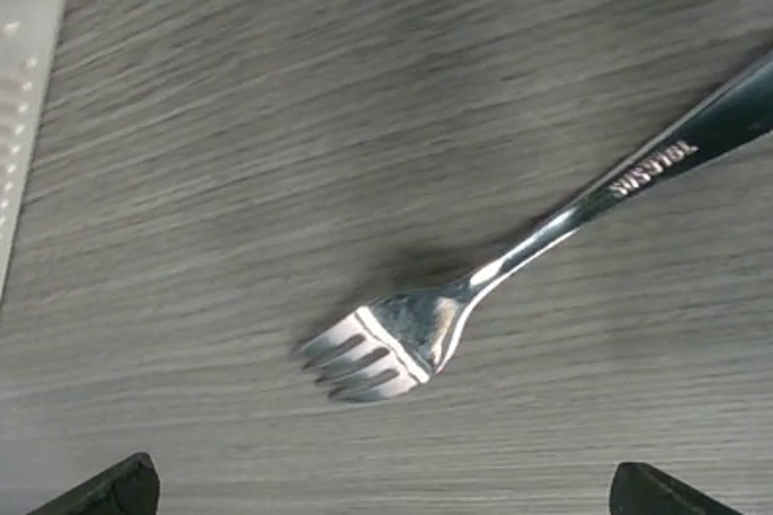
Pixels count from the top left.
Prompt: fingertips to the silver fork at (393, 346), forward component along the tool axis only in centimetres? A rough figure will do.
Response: ~4 cm

